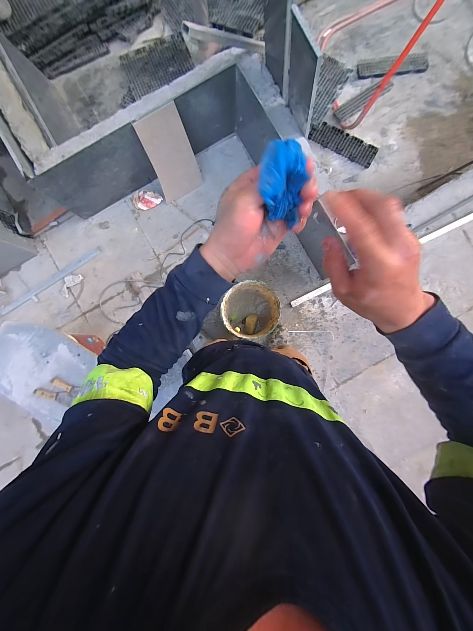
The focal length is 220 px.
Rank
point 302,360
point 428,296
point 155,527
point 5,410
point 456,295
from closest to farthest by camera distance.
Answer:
point 155,527 → point 428,296 → point 302,360 → point 456,295 → point 5,410

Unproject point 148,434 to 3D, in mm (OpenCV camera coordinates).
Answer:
(-87, 118, 216)

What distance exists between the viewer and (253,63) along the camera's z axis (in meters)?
1.02

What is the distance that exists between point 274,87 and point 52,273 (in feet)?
5.26

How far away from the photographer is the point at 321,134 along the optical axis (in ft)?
4.89

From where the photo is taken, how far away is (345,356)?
4.610ft

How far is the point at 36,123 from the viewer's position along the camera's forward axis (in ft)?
3.49

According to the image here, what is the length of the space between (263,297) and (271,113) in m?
0.88

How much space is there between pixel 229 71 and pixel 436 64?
62.89 inches

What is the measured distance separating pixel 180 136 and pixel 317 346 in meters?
1.40

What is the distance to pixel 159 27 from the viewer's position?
1.48 m

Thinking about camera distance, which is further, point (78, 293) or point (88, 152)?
point (78, 293)

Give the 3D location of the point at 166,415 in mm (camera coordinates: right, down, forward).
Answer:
(-80, 113, 248)

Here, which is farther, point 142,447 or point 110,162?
point 110,162

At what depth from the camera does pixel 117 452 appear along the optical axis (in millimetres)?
197

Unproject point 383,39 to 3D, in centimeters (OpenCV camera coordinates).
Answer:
(102.0, -191.7, 151.7)

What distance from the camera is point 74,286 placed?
4.515 ft

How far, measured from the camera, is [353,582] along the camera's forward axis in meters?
0.14

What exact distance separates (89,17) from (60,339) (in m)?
1.93

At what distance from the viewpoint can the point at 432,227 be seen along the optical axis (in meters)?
1.37

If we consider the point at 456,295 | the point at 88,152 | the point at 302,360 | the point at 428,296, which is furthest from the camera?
the point at 456,295

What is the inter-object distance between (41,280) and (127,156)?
0.95 metres

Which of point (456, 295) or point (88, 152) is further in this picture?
point (456, 295)
